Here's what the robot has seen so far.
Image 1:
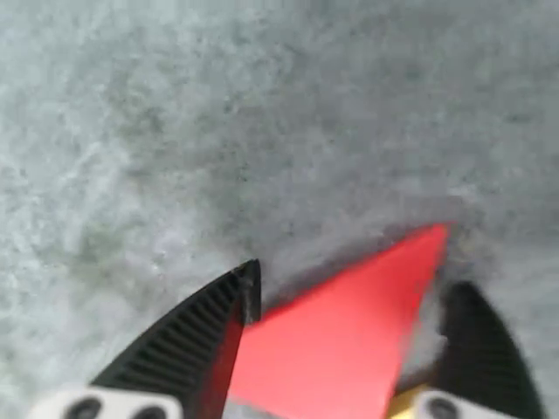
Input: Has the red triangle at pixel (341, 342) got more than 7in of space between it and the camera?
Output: No
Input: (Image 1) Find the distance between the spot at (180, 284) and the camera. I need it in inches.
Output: 4.9
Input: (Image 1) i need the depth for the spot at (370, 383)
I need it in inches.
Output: 4.4
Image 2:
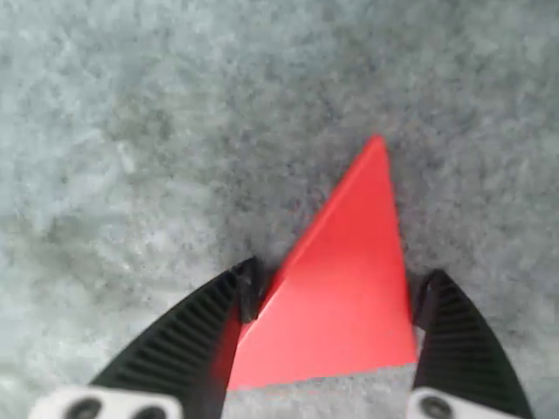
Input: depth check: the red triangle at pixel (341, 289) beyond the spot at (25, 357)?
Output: No
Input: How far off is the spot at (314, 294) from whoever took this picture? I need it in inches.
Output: 4.3
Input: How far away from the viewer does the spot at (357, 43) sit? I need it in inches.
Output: 3.5
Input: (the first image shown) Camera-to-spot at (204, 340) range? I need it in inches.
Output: 3.6
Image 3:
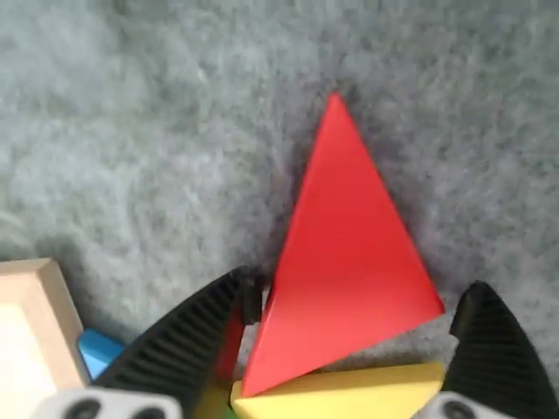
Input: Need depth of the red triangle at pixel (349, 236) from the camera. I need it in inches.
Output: 4.0
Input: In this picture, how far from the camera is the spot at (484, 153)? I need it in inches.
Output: 3.9
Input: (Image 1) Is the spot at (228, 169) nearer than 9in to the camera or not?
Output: Yes
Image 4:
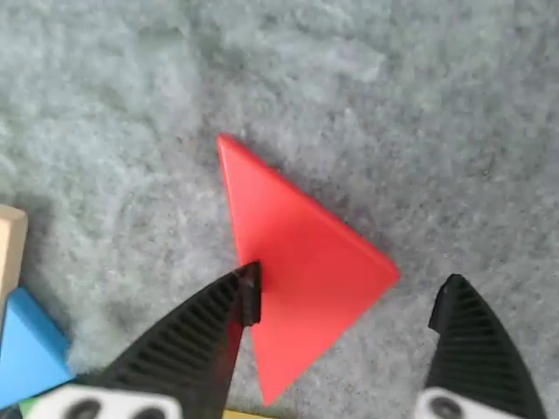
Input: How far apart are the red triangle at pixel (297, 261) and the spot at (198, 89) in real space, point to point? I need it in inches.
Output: 2.2
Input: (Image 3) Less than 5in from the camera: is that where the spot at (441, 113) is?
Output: Yes
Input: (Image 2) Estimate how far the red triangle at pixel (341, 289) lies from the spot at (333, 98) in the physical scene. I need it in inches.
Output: 2.0
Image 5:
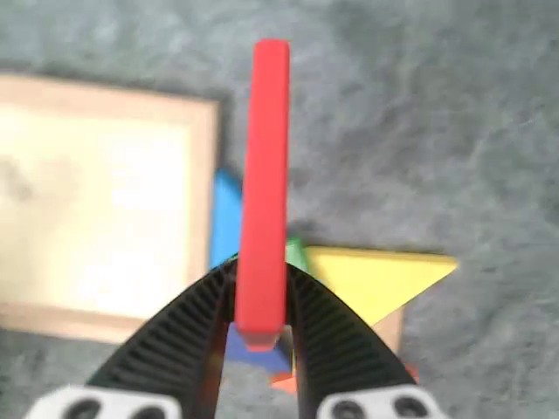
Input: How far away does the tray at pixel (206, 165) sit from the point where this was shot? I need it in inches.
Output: 6.2
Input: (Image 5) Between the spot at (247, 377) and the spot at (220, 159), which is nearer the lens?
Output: spot at (220, 159)
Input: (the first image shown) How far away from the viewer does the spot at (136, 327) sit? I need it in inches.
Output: 5.2
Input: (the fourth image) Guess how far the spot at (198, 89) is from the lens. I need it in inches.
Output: 4.1
